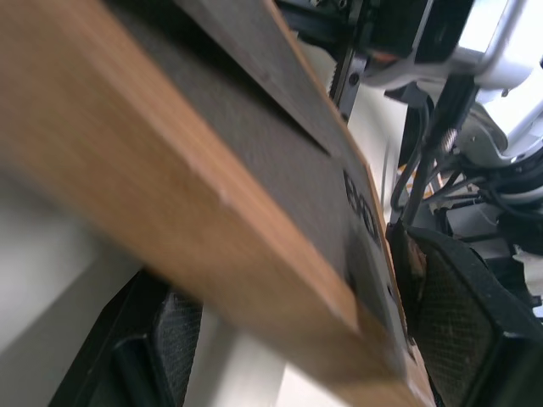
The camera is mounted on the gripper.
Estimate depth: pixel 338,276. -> I'd estimate 6.3 centimeters.
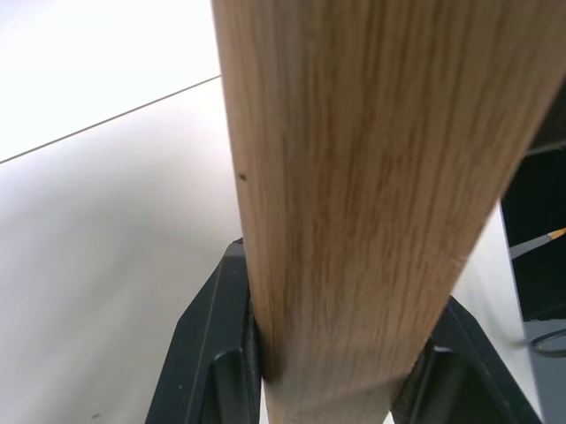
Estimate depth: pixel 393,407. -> I'd estimate 7.1 centimeters.
